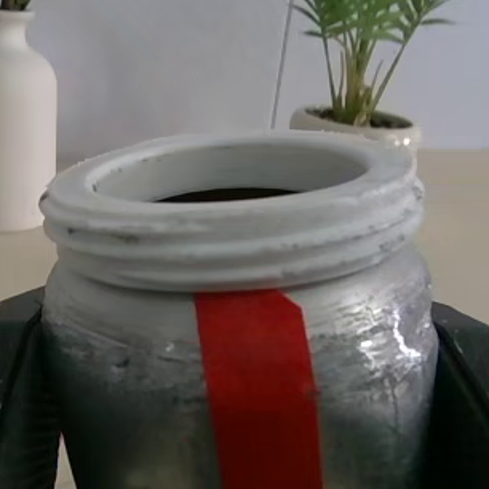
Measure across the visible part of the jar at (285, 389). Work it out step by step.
Actual span ≈ 4.2 cm
Edge pixels: (56, 393), (429, 387)
Apparent span = √((429 - 56)² + (393 - 387)²) = 373 px
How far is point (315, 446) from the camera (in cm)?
6.2
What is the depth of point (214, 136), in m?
0.09
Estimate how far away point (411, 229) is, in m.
0.07
